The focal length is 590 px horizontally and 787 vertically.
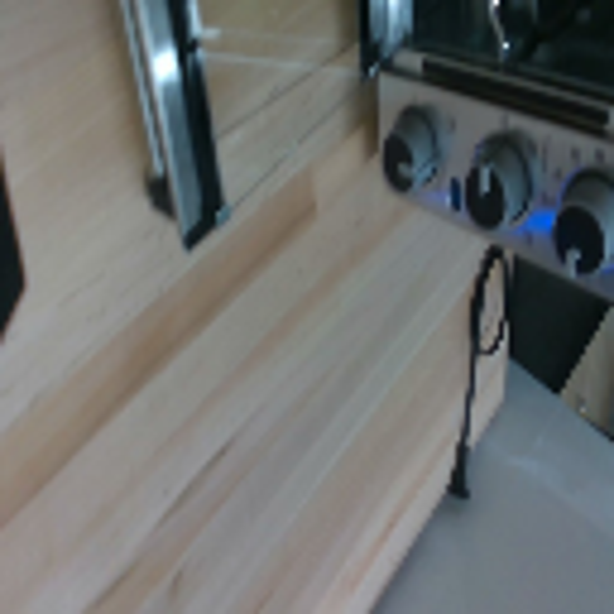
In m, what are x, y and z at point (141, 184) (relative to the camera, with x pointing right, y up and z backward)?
(-0.092, 0.050, -0.328)

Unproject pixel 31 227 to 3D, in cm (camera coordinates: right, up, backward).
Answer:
(-13.4, 2.8, -28.9)

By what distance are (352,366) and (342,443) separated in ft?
0.195

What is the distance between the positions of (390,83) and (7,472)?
298 mm

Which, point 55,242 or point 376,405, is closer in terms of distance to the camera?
point 55,242

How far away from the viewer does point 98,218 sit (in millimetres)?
314

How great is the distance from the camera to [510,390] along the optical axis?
854 millimetres

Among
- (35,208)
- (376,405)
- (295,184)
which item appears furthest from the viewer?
(376,405)

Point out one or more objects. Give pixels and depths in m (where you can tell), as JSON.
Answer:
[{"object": "black cable", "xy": [472, 386]}, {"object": "dark bar", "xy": [175, 127], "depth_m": 0.294}]

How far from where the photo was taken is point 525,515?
74.8 centimetres

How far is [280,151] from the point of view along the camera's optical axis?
39.8cm

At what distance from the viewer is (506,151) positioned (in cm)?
35.7

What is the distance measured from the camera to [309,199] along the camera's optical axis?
0.435 m

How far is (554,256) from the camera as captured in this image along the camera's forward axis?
36.5cm

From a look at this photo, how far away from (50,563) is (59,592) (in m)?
0.019

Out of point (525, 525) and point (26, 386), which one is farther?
point (525, 525)

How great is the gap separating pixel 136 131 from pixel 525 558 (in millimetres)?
610

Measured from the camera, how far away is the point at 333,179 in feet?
1.472
